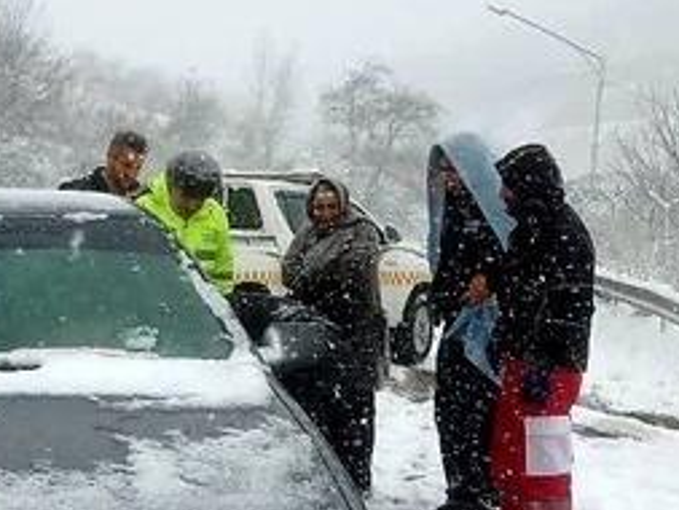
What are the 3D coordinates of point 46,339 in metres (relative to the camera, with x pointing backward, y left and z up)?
(-3.51, 0.85, -0.25)

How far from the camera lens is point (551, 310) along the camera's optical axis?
491cm

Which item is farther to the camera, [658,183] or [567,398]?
[658,183]

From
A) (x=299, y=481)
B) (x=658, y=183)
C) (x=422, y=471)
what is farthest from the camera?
(x=658, y=183)

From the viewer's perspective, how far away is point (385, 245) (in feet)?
39.3

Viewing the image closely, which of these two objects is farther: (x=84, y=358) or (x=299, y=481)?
(x=84, y=358)

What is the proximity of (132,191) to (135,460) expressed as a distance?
3.75 m

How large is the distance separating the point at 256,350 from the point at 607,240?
28940 millimetres

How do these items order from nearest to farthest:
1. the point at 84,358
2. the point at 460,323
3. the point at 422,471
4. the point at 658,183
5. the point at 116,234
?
the point at 84,358
the point at 116,234
the point at 460,323
the point at 422,471
the point at 658,183

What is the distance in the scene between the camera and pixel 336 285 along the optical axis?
621 centimetres

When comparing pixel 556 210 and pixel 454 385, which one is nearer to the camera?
pixel 556 210

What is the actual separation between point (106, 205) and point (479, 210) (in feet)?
7.01

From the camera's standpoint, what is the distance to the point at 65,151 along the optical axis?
62211mm

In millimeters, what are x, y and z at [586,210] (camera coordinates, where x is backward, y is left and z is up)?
(-37256, -7324, 1299)

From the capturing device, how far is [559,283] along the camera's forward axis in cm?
492

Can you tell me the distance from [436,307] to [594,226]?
2950 cm

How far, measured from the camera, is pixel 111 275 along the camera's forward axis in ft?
12.7

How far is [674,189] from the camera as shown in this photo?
28805 mm

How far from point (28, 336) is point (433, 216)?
10.1ft

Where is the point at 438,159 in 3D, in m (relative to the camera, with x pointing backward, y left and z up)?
(-6.11, -0.48, 0.47)

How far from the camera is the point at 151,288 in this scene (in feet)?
12.7

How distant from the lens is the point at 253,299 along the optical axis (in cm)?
497

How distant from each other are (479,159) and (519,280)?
0.92 meters
